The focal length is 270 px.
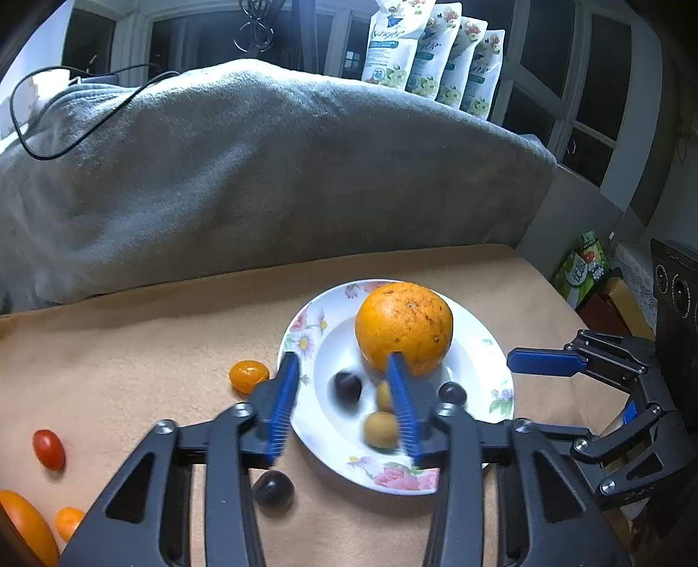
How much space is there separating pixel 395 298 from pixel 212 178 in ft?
0.511

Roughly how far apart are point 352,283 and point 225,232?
11.3cm

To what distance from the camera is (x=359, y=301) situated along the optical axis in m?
0.226

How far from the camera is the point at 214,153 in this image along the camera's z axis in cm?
15.6

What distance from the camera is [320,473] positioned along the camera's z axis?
0.139 m

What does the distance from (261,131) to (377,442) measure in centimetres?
21.8

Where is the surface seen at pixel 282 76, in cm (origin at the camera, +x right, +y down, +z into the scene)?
(-4.5, -15.8, 14.8)

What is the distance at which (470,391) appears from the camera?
0.606 ft

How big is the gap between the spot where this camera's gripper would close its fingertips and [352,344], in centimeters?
7.9

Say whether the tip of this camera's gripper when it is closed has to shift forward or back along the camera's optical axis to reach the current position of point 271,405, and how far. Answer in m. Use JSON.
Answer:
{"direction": "back", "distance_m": 0.049}

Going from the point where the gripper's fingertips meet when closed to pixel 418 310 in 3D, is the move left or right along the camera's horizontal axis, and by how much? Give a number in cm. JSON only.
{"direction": "right", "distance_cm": 5.0}

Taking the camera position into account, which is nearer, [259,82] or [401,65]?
[259,82]

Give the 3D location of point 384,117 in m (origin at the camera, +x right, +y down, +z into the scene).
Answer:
(0.033, -0.143, 0.187)

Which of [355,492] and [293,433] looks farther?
[293,433]

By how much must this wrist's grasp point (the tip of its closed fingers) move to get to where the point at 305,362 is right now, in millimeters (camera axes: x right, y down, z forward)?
(-26, 14, 47)

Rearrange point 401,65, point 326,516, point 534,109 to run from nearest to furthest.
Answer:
point 326,516, point 401,65, point 534,109

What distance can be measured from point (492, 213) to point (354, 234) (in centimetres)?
21.3

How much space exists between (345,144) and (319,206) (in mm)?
57

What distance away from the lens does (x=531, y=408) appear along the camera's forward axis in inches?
7.21

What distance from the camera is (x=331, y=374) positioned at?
18.6cm

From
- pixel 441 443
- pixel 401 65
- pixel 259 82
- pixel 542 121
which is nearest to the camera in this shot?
pixel 441 443

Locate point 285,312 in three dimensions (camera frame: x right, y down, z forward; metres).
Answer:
(-0.051, 0.019, 0.228)

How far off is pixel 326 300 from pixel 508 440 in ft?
0.552

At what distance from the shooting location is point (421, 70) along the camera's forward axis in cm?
31.2

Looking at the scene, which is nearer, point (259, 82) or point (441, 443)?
point (441, 443)

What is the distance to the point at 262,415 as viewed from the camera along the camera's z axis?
7.6 centimetres

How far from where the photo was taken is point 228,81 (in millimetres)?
134
